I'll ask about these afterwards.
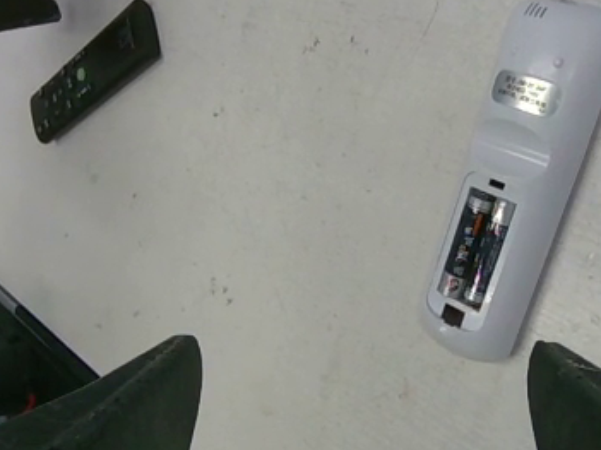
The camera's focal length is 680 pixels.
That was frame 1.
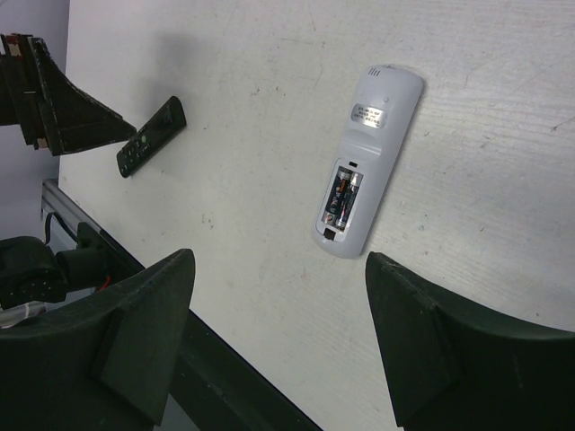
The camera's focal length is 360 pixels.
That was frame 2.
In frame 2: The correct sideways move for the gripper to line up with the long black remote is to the left.
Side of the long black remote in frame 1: left.
